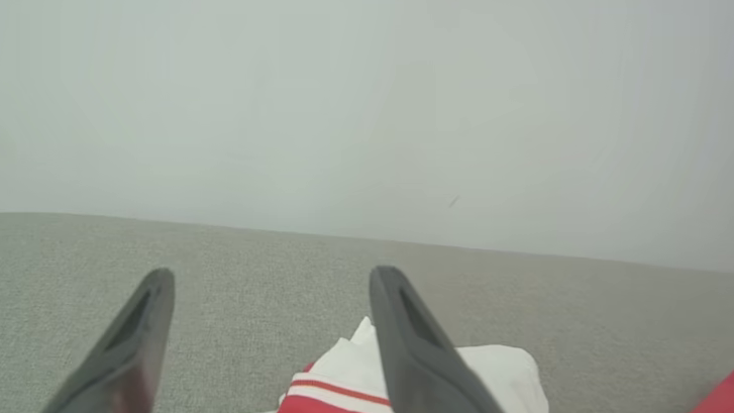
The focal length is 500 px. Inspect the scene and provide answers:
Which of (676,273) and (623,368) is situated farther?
(676,273)

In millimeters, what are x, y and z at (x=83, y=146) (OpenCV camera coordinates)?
(-347, -78, 561)

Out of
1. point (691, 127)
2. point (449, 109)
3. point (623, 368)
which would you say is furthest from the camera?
point (691, 127)

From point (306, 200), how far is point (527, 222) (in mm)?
303

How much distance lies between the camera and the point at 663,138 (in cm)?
71.4

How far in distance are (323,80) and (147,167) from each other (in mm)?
240

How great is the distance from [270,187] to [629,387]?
437 mm

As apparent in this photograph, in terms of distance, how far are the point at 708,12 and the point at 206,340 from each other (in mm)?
691

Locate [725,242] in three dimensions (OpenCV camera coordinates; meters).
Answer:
(0.503, 0.055, 0.790)

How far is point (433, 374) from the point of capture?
81 millimetres

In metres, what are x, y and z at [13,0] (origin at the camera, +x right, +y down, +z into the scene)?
(-0.387, -0.234, 0.498)

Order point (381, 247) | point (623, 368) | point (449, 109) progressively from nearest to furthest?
point (623, 368) → point (381, 247) → point (449, 109)

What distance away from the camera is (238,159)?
1.994 feet

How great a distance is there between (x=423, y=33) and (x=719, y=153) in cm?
43.4

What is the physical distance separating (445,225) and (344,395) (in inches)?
19.53

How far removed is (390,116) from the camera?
632 millimetres

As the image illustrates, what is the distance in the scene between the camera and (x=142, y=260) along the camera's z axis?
0.37 m

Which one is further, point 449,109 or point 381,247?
point 449,109

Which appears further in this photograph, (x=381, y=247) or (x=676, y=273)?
(x=676, y=273)

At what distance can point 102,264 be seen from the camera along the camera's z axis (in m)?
0.35

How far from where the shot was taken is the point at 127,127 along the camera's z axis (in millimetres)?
567

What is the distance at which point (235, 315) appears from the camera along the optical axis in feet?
1.04

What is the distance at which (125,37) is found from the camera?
537 millimetres
